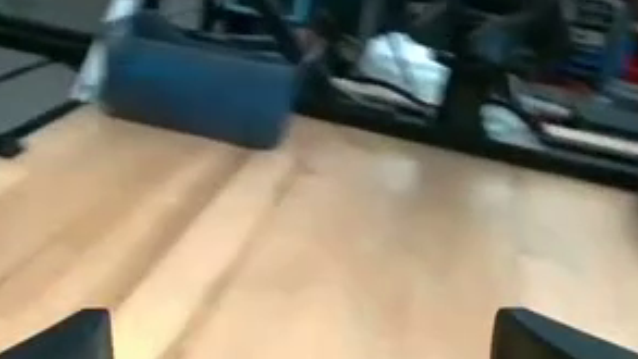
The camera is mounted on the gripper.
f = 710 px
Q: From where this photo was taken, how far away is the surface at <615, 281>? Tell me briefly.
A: Maybe 0.544 metres.
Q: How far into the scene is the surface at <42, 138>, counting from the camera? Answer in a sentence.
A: That's 0.592 metres.
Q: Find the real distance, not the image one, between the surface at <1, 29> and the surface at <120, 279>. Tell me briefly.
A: Approximately 0.536 metres.
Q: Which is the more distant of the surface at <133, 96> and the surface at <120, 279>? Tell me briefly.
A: Farther: the surface at <133, 96>
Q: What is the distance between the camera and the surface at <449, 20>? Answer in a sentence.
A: Its depth is about 0.593 metres.
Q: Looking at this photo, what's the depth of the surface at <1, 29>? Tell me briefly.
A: 0.819 metres or so.
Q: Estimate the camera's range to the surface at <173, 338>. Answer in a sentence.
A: The camera is 0.380 metres from the surface at <173, 338>.
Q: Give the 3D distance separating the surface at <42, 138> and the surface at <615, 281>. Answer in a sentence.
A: The distance is about 0.475 metres.
